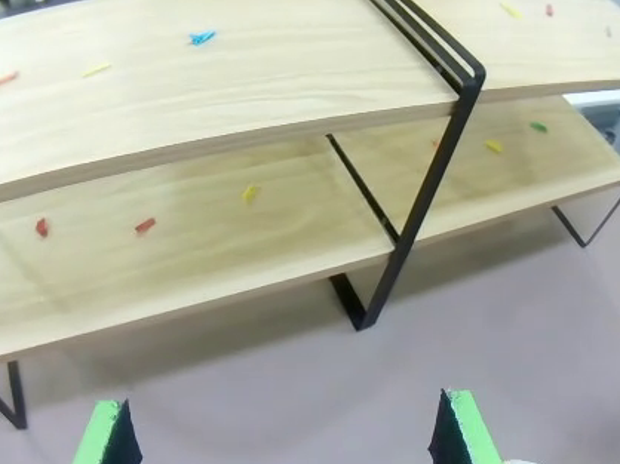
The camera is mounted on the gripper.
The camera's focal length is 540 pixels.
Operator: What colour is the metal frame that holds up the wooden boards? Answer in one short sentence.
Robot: The metal frame is black.
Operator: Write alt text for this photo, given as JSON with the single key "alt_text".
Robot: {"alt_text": "A two-tier wooden shelf with metal supports, dotted with small colourful pieces, seen from above with gripper tips at the bottom edge."}
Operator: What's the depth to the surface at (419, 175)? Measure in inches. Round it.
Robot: 23in
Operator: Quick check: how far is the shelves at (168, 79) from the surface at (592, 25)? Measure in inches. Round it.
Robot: 19in
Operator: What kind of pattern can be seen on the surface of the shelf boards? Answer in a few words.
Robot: A pale wood grain
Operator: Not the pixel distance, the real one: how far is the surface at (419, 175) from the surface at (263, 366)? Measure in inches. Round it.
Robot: 11in
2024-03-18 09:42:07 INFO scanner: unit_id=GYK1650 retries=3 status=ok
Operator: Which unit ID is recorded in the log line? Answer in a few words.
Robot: GYK1650
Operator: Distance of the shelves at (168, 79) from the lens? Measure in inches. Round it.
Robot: 13in
